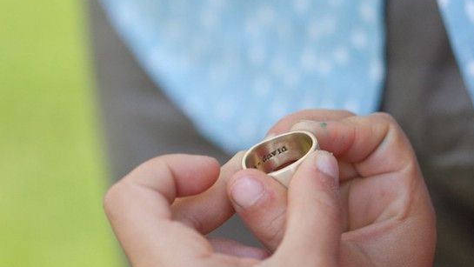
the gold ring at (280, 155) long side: 0.9in
